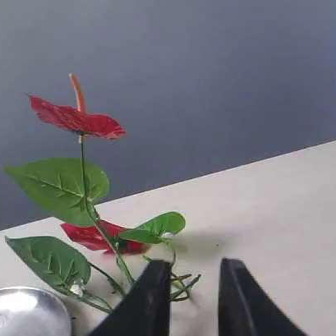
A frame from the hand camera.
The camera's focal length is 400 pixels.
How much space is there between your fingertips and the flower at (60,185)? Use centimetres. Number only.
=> 35.6
